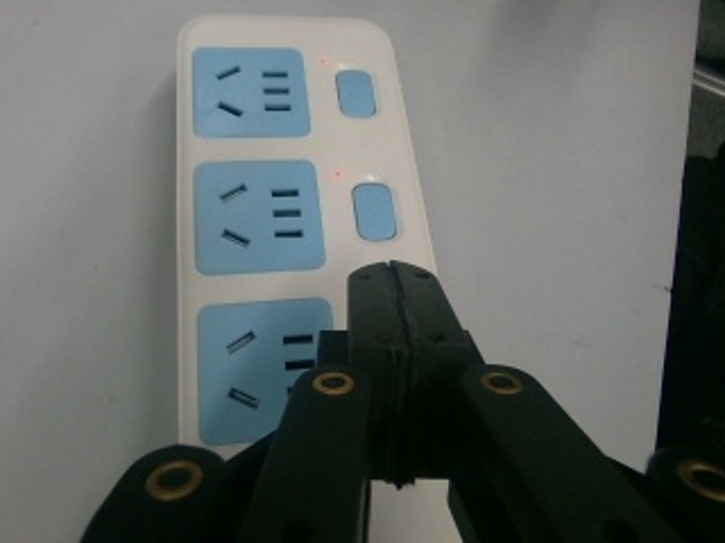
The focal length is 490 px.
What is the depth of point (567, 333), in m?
0.164
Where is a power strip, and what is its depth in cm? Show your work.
Pixel: (300, 195)
Opposite edges: (180, 236), (427, 233)
Size in pixels = sqrt((427 - 180)^2 + (236 - 233)^2) = 247 px
Physical size: about 6.7 cm
Distance from the camera = focal length * physical size / size in pixels = 490 * 6.7 / 247 = 13.3 cm
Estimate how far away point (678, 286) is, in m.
0.287
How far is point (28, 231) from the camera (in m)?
0.152
